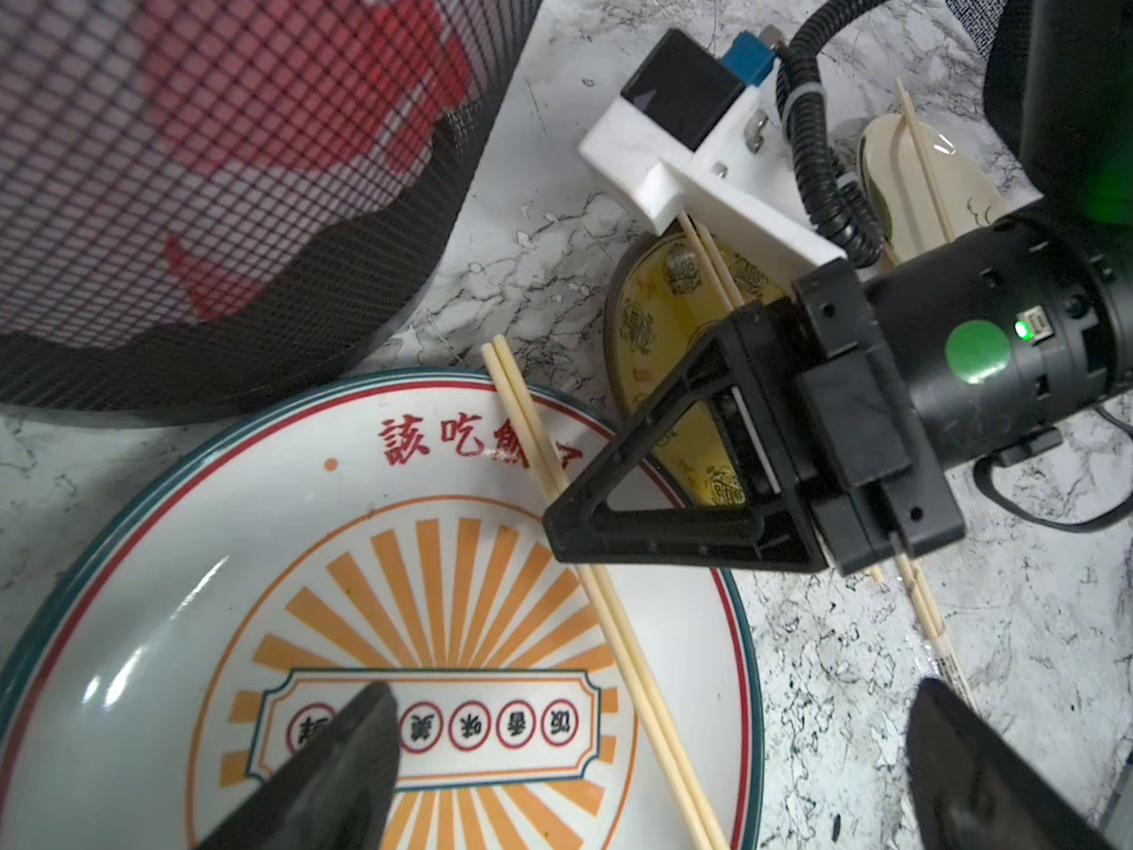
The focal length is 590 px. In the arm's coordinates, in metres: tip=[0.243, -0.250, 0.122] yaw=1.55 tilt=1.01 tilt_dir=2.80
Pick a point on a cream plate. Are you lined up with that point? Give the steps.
Cream plate: at (333, 555)
Going straight down, the gripper lands at: (492, 699)
Gap right in the image ≈ -0.051 m
Gap up in the image ≈ 0.035 m
Image right, in the arm's axes = (cos(yaw), sin(yaw)) = (cos(1.55), sin(1.55)) = (0.021, 1.000)
Image up, in the arm's axes = (-sin(yaw), cos(yaw)) = (-1.000, 0.021)
Move = gap right × image right + gap up × image up = -0.051 × (0.021, 1.000) + 0.035 × (-1.000, 0.021) = (-0.036, -0.050) m
New position = tip + move = (0.243, -0.250) + (-0.036, -0.050) = (0.207, -0.300) m
Length of the move = √((-0.036)² + (-0.050)²) = 0.062 m
Lined up (within 0.02 m)? 0.062 ≥ 0.02, so no
